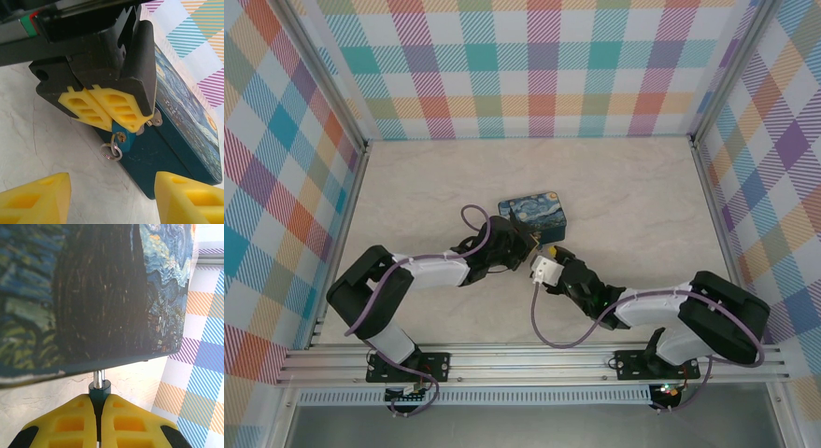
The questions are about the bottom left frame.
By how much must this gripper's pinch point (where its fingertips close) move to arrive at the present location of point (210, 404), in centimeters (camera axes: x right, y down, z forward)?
(31.3, 17.8, 50.1)

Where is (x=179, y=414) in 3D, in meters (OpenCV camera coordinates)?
(0.220, 0.258, 0.619)

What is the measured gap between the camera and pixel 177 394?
0.636 m

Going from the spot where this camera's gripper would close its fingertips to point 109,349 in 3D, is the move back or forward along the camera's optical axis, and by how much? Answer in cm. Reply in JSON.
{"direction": "back", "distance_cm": 2.4}

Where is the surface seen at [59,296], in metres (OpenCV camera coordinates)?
(-0.014, -0.011, 0.049)

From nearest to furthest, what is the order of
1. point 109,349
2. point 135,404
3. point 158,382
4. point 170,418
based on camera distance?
point 109,349
point 135,404
point 158,382
point 170,418

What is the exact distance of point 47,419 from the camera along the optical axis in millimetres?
65

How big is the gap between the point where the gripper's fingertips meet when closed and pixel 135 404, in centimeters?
34.8

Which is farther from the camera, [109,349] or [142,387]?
[142,387]

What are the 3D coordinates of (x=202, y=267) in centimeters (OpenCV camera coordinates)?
(33.6, -25.2, 70.4)

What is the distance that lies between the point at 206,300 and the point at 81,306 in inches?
28.35

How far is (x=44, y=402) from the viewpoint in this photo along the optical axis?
0.535 ft

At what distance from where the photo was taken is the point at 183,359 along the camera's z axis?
25.87 inches

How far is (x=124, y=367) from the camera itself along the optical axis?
31.0 cm

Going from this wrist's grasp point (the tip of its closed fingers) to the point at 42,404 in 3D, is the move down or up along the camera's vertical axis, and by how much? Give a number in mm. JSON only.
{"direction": "down", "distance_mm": 27}

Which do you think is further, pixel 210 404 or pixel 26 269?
pixel 210 404

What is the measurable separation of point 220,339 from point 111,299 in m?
0.666

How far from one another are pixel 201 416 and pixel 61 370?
0.662m

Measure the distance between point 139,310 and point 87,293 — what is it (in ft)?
0.103

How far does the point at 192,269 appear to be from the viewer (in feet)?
2.023

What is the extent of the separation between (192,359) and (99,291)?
0.654m

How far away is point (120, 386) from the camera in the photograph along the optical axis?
0.313 m

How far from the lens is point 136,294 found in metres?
0.078

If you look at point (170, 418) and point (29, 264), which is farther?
point (170, 418)

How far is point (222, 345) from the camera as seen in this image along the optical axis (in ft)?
2.040

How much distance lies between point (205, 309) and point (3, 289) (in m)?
0.728

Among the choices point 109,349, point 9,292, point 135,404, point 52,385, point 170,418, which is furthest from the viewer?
point 170,418
